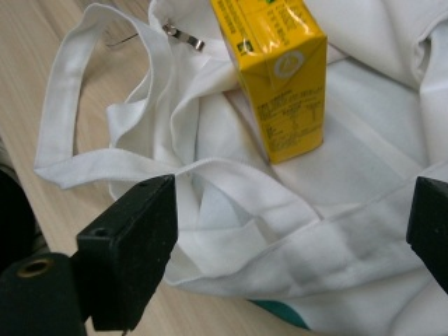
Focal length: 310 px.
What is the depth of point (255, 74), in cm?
13.6
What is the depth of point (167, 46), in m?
0.21
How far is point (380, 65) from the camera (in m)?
0.24
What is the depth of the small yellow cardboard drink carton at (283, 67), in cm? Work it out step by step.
Physical size ≈ 4.1 cm
Opposite edges: (240, 83), (324, 52)
Size in the image = √((324 - 240)² + (83 - 52)²) = 90 px
Distance = focal length × physical size / size in the image = 310 × 4.1 / 90 = 14.1 cm
